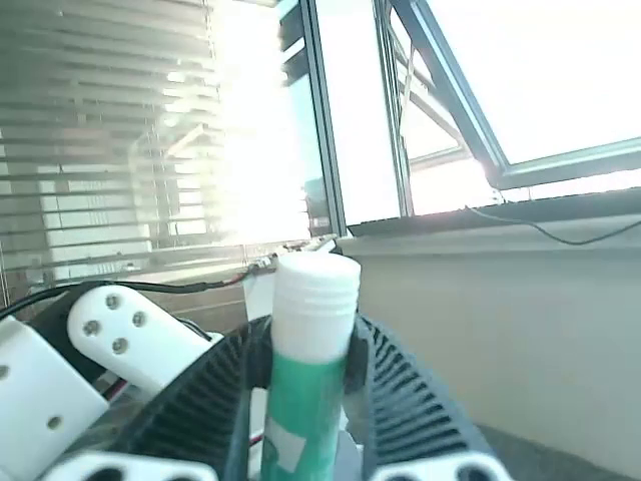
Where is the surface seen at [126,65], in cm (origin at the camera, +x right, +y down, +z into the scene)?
(-28.8, -24.3, 62.9)

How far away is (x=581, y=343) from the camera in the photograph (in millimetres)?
483

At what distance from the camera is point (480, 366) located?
0.60 metres

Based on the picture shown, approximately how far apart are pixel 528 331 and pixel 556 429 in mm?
116

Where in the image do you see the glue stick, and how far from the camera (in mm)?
(308, 385), 114 mm

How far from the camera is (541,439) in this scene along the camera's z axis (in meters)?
0.54

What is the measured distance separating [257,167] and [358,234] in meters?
0.19

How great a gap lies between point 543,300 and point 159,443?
0.50 m

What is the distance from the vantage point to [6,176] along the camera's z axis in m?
0.56

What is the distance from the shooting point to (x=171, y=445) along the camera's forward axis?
8.1cm

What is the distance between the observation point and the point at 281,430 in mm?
118

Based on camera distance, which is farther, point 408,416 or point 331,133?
point 331,133

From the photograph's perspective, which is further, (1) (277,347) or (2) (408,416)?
(1) (277,347)

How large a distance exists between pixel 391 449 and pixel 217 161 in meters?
0.65

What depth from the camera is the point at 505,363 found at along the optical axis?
568 millimetres

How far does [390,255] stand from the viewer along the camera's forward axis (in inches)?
27.01

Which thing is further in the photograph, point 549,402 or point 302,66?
point 302,66

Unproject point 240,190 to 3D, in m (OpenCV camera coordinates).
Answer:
(-0.145, -0.077, 0.701)
